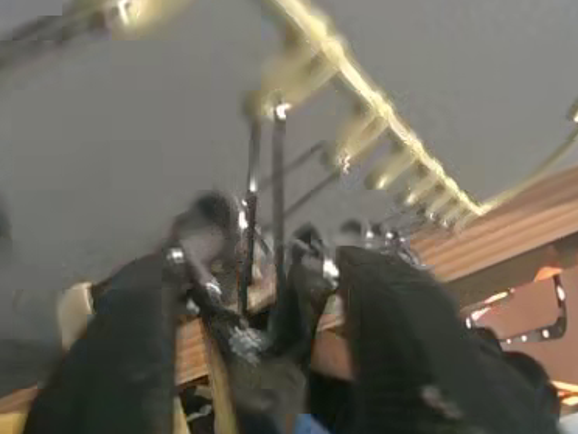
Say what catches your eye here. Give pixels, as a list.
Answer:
- grey metal clip (250, 252)

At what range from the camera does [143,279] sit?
0.093m

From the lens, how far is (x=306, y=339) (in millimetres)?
99

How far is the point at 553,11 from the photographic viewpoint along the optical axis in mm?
812

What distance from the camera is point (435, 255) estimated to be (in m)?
0.492

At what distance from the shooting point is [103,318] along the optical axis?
0.081 meters

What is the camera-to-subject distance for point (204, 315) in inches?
4.23

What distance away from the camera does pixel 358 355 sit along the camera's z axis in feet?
0.260
